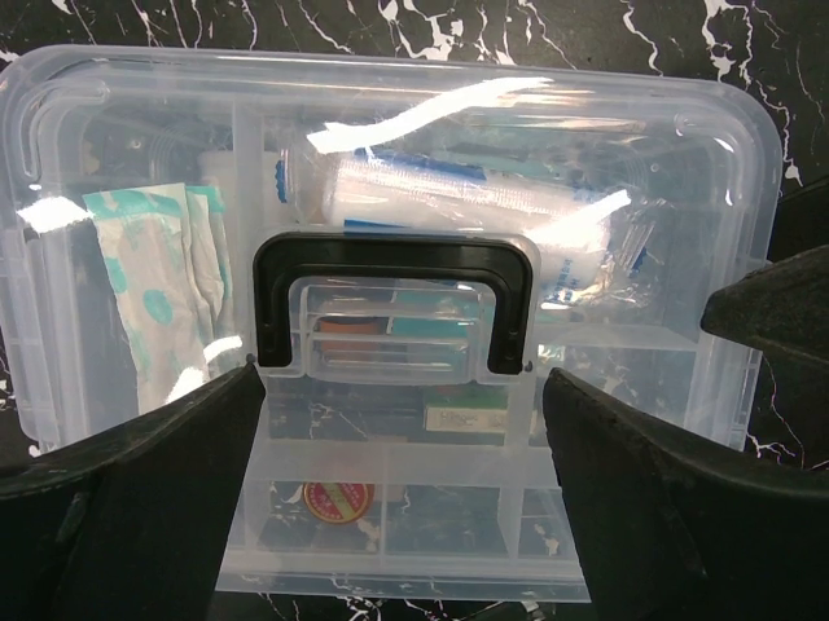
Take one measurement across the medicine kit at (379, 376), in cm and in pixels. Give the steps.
True size ≈ 17.0 cm
Endpoints: (370, 594), (393, 60)
Apparent size = √((393 - 370)² + (594 - 60)²) = 534 px
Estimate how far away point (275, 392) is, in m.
0.161
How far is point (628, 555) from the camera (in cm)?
9.1
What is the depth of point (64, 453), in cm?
8.4
